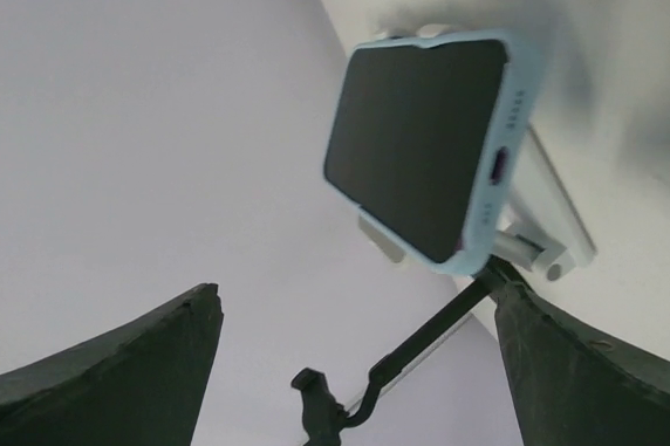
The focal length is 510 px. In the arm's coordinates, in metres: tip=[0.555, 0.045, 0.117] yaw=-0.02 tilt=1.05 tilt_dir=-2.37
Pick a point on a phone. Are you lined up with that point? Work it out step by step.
Phone: at (437, 95)
Going straight down, the gripper lands at: (446, 219)
Gap right in the picture ≈ -0.032 m
Gap up in the picture ≈ -0.014 m, after correcting for the viewing angle (in raw pixels, the point is above the landing spot)
Picture right, in the arm's axes = (cos(yaw), sin(yaw)) = (cos(-0.02), sin(-0.02)) = (1.000, -0.020)
Picture up, in the arm's axes = (-sin(yaw), cos(yaw)) = (0.020, 1.000)
Move = gap right · picture right + gap up · picture up = -0.032 · (1.000, -0.020) + (-0.014) · (0.020, 1.000) = (-0.032, -0.013) m
Target = tip + move = (0.555, 0.045) + (-0.032, -0.013) = (0.523, 0.032) m
Length of the move = √((-0.032)² + (-0.013)²) = 0.035 m
Lined up (within 0.02 m)? 0.035 ≥ 0.02, so no
